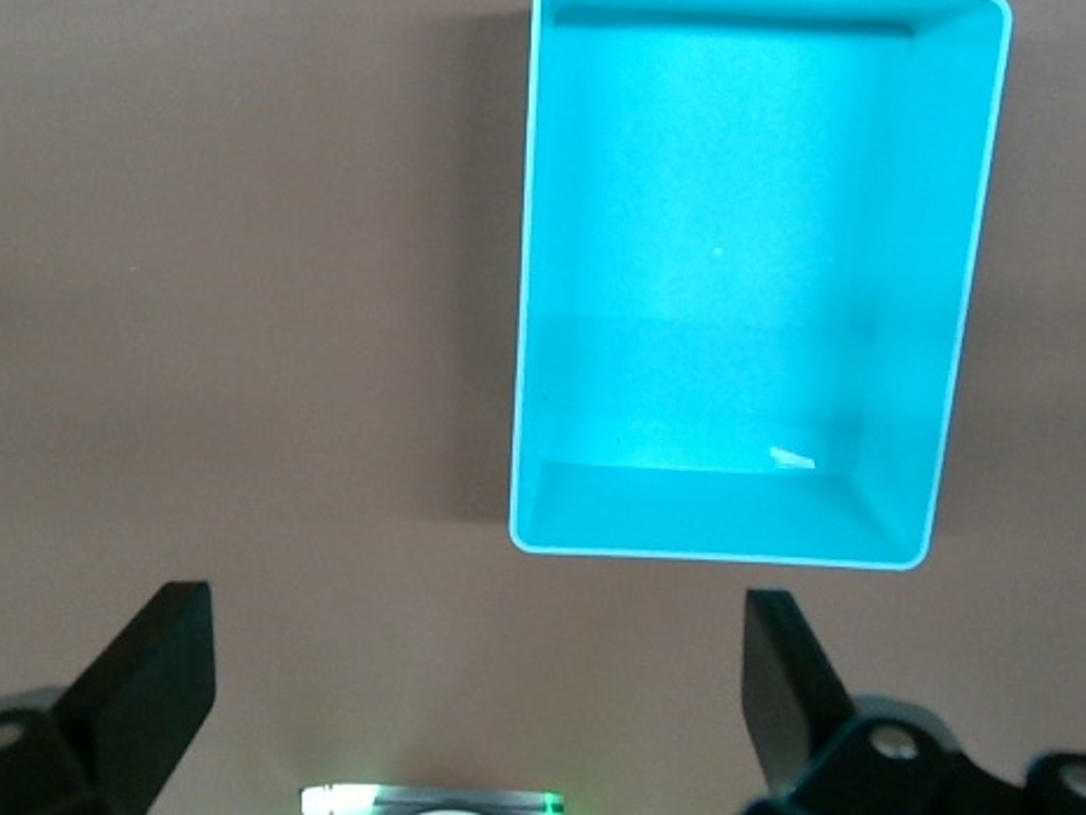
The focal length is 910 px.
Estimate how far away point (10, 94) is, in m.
0.557
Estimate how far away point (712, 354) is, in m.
0.592
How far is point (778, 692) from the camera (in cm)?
12.6
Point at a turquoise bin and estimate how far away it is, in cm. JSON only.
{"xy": [761, 153], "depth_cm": 56.1}
